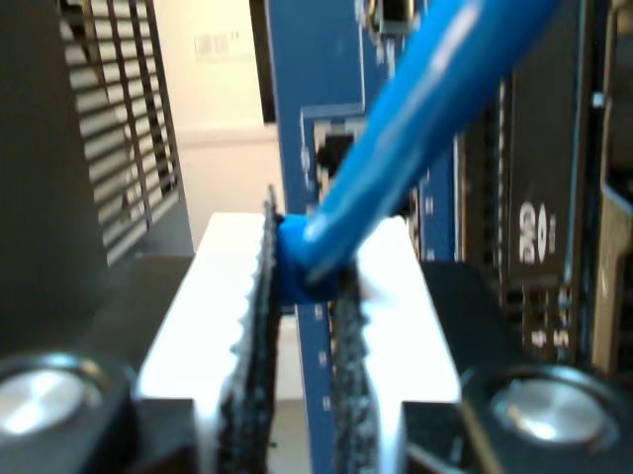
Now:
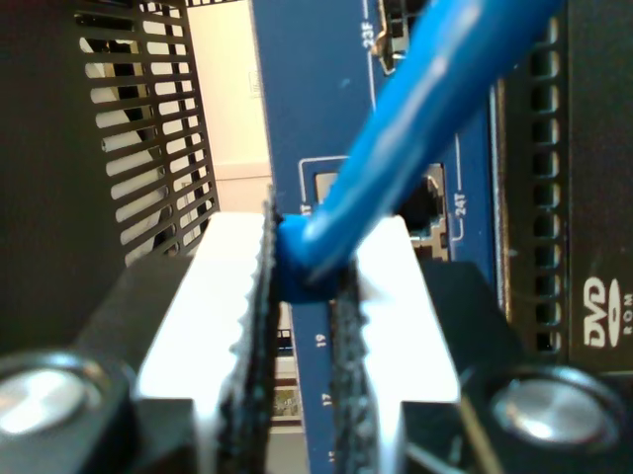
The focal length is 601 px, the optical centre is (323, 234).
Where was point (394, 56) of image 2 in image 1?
[379, 29]
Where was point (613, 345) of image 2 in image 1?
[541, 259]
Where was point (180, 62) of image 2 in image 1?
[141, 22]
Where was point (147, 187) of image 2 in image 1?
[114, 144]
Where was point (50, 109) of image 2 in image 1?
[28, 64]
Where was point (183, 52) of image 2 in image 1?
[144, 13]
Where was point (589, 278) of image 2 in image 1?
[524, 205]
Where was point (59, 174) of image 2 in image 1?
[37, 128]
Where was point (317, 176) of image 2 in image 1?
[315, 125]
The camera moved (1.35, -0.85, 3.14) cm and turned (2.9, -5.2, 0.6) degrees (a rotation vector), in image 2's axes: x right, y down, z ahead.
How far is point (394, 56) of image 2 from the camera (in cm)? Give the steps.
In image 1: (379, 29)
Lens distortion: small
Without the rotation = (379, 29) rotated by (-2.9, 5.2, -0.6) degrees = (431, 59)
Shift in x = 431 − 394 = 37 px
Pixels from centre = 431 − 323 = 108 px
Depth = (focal length × move right − pixels from centre × move ahead) / shift = (601 × 1.35 − 108 × 3.14) / 37 = (811.35 − 339.12) / 37 = 472.23 / 37 = 12.8 cm
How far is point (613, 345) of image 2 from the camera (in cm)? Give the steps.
In image 1: (541, 259)
Lens distortion: small
Without the rotation = (541, 259) rotated by (-2.9, 5.2, -0.6) degrees = (606, 288)
Shift in y = 288 − 345 = -57 px
Pixels from centre = 288 − 234 = 54 px
Depth = (focal length × move down − pixels from centre × move ahead) / shift = (601 × (-0.85) − 54 × 3.14) / (-57) = (-510.85 − 169.56) / (-57) = -680.41 / (-57) = 11.9 cm
